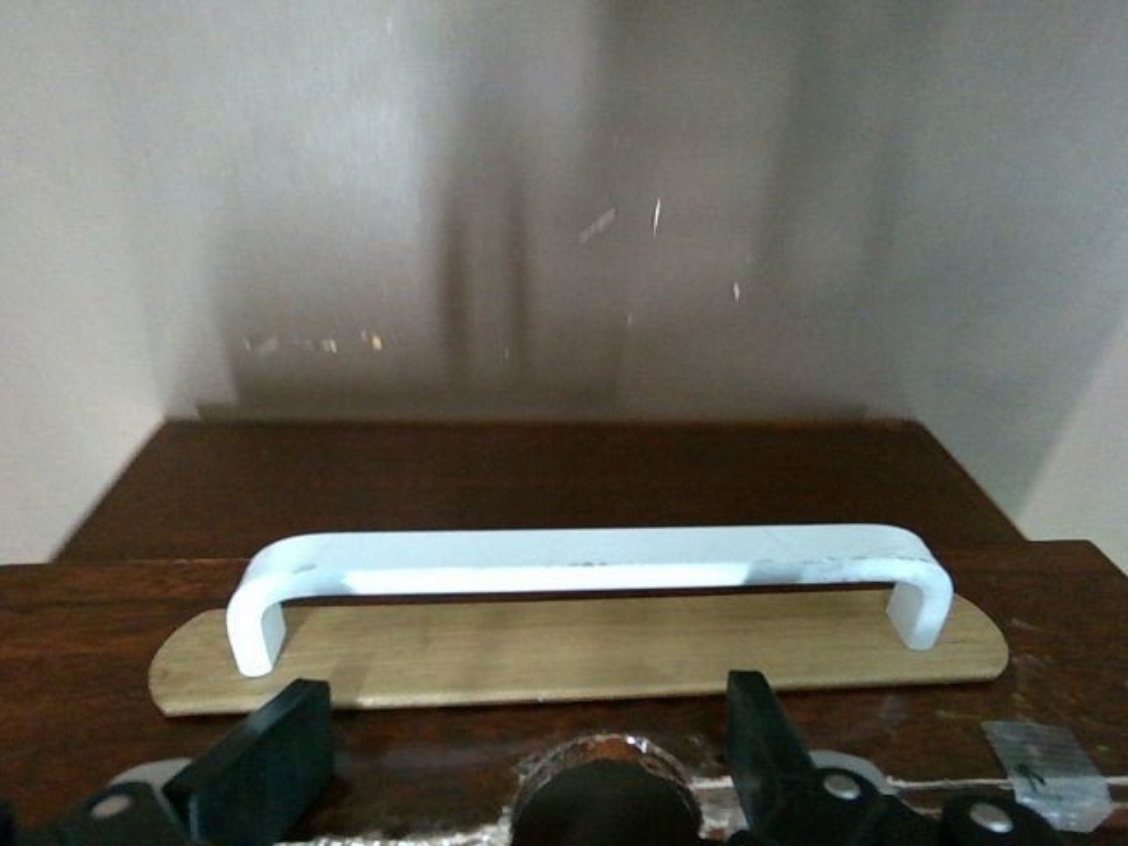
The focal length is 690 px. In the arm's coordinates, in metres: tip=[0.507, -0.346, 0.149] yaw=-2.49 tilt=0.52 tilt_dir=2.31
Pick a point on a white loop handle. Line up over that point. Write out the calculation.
White loop handle: at (582, 561)
Spot straight below the gripper: (526, 688)
Gap right in the picture ≈ 0.015 m
Gap up in the picture ≈ 0.029 m
Picture right, in the arm's axes = (cos(yaw), sin(yaw)) = (cos(-2.49), sin(-2.49)) = (-0.795, -0.606)
Picture up, in the arm's axes = (-sin(yaw), cos(yaw)) = (0.606, -0.795)
Move = gap right × picture right + gap up × picture up = 0.015 × (-0.795, -0.606) + 0.029 × (0.606, -0.795) = (0.006, -0.032) m
Target = tip + move = (0.507, -0.346) + (0.006, -0.032) = (0.513, -0.378) m
Distance to move = √(0.006² + (-0.032)²) = 0.033 m
Already lined up (within 0.02 m)? 0.033 ≥ 0.02, so no
